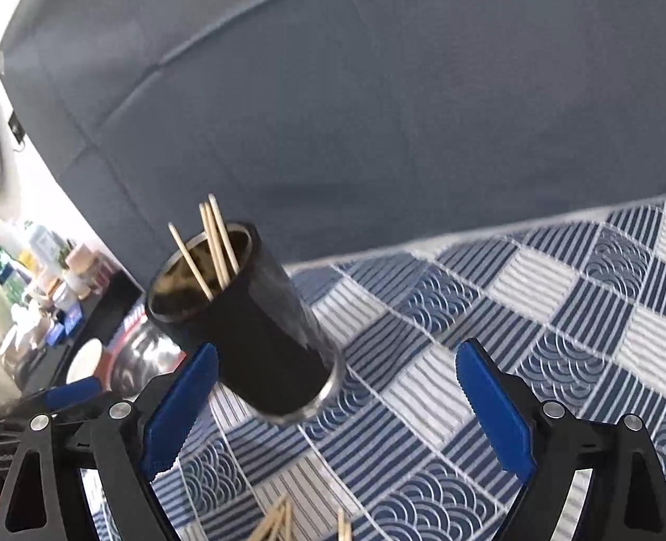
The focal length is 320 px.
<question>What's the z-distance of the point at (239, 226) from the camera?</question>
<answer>roughly 25 centimetres</answer>
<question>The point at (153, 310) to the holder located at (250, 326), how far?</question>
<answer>roughly 8 centimetres</answer>
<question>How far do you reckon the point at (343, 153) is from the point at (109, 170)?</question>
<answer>roughly 36 centimetres</answer>
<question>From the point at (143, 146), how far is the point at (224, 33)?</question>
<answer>roughly 19 centimetres</answer>
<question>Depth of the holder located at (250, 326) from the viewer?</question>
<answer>roughly 21 centimetres</answer>
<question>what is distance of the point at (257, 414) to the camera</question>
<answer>roughly 31 centimetres</answer>
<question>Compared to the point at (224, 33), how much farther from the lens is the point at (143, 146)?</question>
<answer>roughly 11 centimetres</answer>
